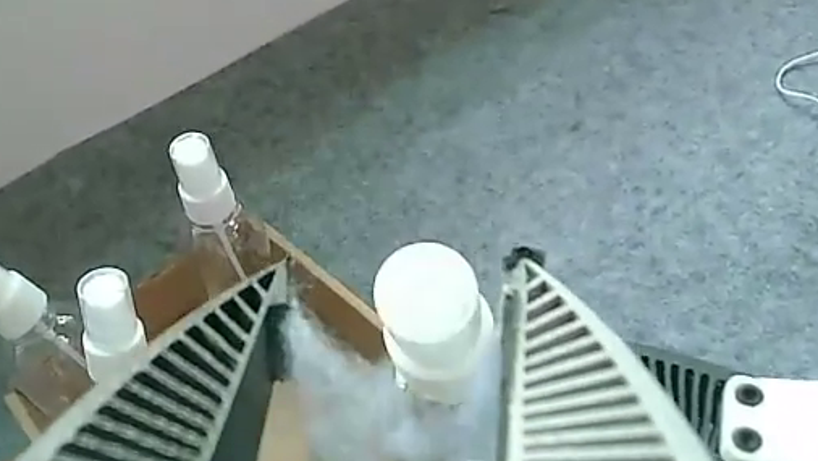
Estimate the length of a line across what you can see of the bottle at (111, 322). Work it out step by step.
True size ~ 1.7 cm
Opposite edges: (85, 328), (136, 318)
Size in pixels = sqrt((136 - 85)**2 + (328 - 318)**2) = 52 px
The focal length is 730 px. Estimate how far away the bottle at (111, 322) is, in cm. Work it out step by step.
Depth = focal length * true size / size in pixels = 730 * 1.7 / 52 = 23.9 cm
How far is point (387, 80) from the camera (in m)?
0.526
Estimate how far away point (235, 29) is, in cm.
54.7
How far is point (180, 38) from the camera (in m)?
0.523
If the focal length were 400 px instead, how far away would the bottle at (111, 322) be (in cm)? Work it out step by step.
Depth = focal length * true size / size in pixels = 400 * 1.7 / 52 = 13.1 cm
